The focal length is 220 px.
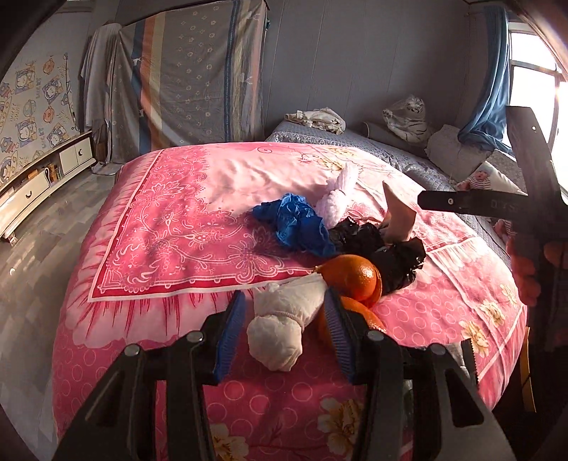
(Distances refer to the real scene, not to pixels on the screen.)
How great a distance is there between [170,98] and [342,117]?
169.0 centimetres

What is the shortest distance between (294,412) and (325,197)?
0.250m

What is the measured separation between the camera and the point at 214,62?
126.8 centimetres

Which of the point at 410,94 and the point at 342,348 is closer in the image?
the point at 342,348

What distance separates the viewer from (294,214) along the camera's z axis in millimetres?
258

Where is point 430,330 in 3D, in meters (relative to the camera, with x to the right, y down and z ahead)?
(0.144, 0.088, 0.167)

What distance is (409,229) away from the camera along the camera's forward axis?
0.225m

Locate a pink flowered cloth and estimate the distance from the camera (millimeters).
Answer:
(170, 213), 265 millimeters

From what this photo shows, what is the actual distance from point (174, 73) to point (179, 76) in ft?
0.204

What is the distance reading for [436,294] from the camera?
208 mm

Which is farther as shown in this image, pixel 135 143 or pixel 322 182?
pixel 135 143

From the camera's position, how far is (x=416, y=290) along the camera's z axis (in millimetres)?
217

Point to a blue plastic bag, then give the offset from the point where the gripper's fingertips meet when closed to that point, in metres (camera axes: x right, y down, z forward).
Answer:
(298, 223), offset (0.016, -0.054, 0.117)

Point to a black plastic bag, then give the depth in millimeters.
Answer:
(394, 259), 207 millimeters

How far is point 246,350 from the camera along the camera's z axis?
14.6 centimetres

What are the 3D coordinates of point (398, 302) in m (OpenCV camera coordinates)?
(0.119, 0.064, 0.200)

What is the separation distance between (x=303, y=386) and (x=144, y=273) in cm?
17.6

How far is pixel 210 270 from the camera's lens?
0.663 feet

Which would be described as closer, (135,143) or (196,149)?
(196,149)

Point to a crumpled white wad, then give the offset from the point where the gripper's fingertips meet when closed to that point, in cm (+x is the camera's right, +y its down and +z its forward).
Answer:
(280, 326), offset (-0.2, 2.1, 0.4)

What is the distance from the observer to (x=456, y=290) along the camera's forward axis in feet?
0.694
